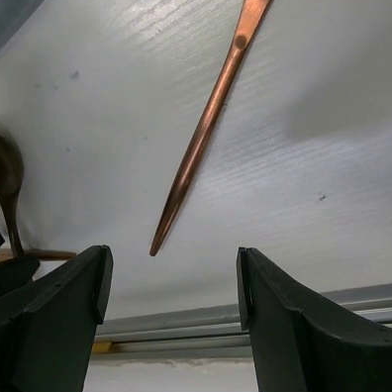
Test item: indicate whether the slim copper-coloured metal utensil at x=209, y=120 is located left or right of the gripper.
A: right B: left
A
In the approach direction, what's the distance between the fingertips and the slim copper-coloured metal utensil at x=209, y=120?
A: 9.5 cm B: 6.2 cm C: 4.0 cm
B
